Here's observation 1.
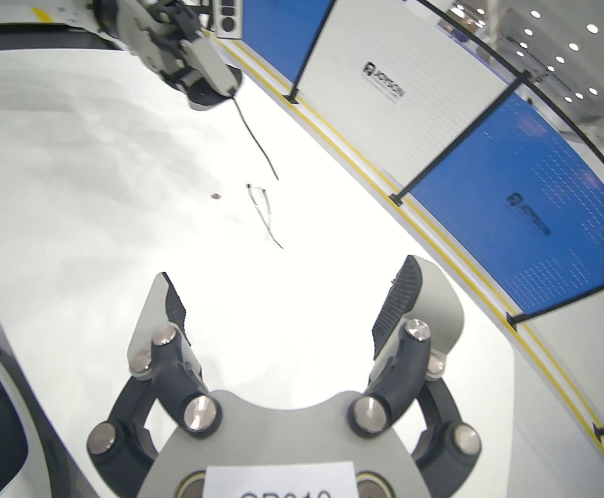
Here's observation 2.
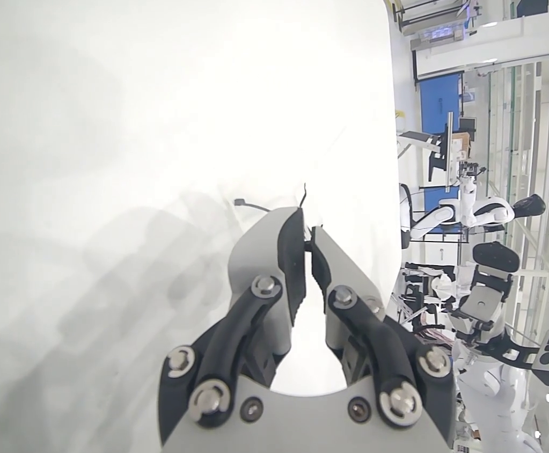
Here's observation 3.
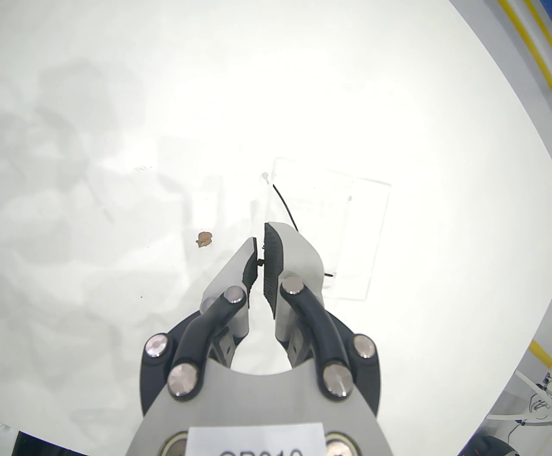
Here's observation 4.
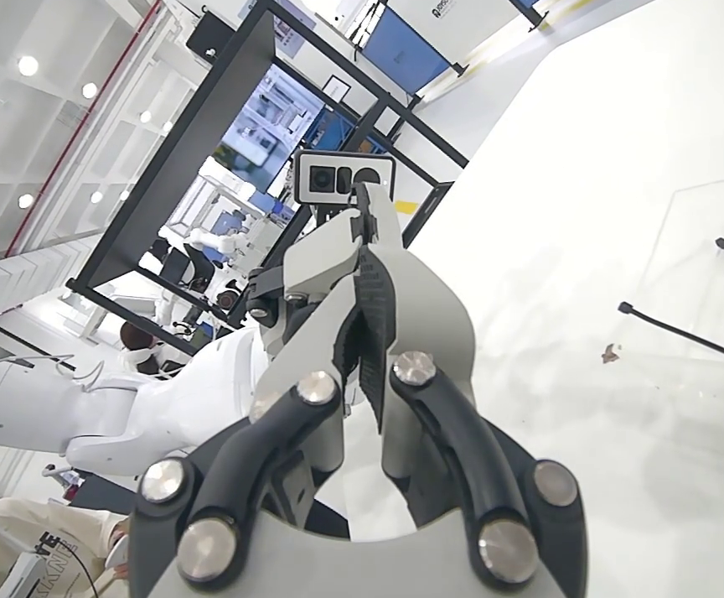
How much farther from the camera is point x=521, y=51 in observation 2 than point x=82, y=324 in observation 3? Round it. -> 3.16 m
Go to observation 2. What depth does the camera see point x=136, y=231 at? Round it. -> 0.11 m
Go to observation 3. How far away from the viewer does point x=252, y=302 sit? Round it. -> 0.19 m
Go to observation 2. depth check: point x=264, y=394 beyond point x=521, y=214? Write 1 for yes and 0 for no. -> 0
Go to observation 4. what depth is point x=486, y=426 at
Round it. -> 0.08 m
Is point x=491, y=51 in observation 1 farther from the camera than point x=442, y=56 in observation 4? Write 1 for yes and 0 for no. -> 0
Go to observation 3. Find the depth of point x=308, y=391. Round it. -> 0.05 m
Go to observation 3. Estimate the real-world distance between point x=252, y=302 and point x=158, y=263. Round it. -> 0.09 m
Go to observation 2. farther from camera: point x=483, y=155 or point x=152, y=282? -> point x=483, y=155
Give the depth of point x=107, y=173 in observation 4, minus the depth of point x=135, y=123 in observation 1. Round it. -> 4.35 m
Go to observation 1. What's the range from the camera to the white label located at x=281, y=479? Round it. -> 0.05 m
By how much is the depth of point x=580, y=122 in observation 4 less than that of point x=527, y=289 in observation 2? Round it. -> 3.92 m
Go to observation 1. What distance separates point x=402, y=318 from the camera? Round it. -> 0.08 m
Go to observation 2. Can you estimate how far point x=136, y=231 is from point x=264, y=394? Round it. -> 0.08 m
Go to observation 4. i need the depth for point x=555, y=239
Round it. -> 0.32 m
